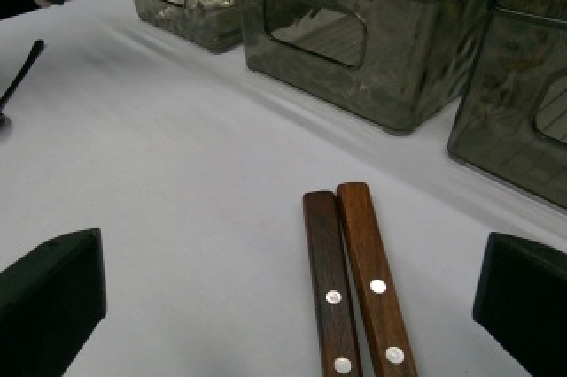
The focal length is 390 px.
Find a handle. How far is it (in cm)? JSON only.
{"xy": [337, 331], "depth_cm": 13.7}
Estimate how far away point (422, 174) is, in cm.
20.1
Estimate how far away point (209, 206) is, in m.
0.203
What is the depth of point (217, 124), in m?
0.255
